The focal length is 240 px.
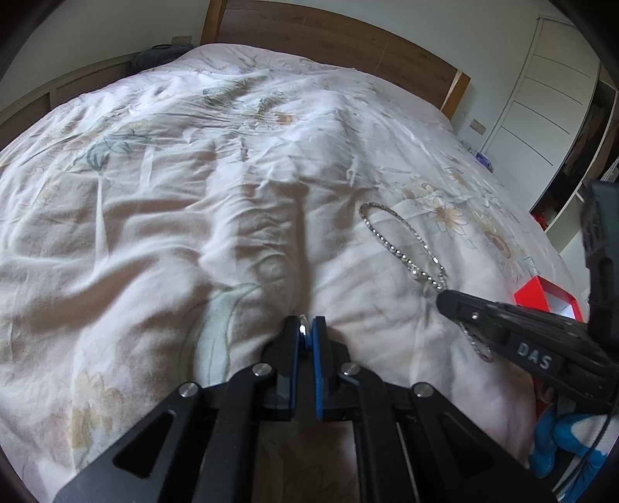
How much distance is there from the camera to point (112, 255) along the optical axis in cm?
9.2

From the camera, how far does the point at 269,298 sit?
0.113 meters

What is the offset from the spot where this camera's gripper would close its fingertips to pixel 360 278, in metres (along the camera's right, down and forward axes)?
(0.034, -0.024, 0.017)

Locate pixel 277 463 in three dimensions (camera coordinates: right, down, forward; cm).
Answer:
(-1.2, 8.2, 7.0)

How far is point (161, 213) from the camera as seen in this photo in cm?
11.8

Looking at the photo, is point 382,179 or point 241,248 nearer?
point 241,248

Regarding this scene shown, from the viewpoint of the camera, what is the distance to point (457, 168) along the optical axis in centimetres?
44.2

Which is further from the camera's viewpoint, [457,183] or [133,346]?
[457,183]

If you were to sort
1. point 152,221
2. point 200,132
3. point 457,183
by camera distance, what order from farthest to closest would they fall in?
point 457,183
point 200,132
point 152,221

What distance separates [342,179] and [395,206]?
62 mm

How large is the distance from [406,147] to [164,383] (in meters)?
0.467

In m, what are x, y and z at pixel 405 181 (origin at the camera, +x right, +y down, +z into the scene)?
(0.120, -0.096, 0.259)

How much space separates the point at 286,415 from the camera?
0.213ft

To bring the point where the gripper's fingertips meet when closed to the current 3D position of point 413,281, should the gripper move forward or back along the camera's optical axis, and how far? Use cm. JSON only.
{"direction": "forward", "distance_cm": 2.7}

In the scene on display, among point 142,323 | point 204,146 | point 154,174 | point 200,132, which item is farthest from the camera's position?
point 200,132

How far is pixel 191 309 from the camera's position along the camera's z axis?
0.305 ft

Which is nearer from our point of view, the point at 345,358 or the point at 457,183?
the point at 345,358

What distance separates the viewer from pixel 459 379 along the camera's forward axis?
0.388 ft

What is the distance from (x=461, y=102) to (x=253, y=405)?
2.117 meters

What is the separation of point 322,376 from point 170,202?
0.127m

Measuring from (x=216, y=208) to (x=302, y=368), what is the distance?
0.324 feet

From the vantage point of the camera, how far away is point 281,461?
7.1cm

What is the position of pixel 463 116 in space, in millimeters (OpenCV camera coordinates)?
(1255, -1150, 1324)

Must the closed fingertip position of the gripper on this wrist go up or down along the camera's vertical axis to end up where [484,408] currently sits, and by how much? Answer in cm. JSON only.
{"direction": "down", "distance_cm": 6.7}

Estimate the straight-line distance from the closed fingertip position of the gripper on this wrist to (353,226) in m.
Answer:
0.081

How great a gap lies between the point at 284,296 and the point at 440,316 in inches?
4.33

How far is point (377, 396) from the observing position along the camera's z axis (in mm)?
64
